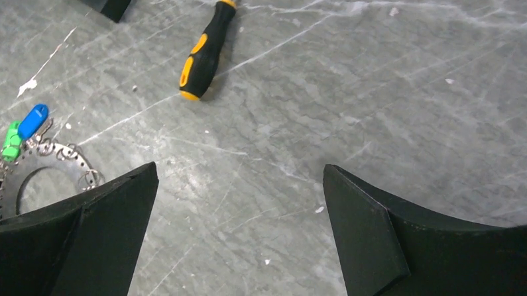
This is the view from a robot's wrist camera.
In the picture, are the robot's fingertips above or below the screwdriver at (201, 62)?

below

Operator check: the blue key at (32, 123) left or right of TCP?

left

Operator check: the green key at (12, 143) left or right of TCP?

left

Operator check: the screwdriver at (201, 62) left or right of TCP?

left

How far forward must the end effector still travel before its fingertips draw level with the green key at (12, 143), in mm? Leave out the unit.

131

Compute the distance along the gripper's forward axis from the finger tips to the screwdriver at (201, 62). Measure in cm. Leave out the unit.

13.9

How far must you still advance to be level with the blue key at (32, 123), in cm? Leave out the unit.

14.6

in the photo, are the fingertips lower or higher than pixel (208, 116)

lower

